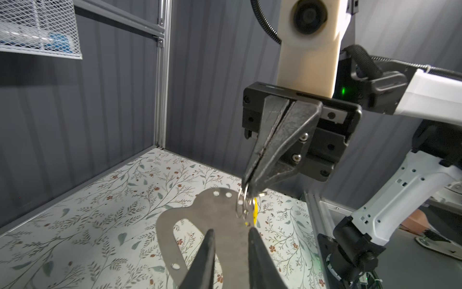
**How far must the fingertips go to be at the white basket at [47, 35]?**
Around 40.9 cm, I'd say.

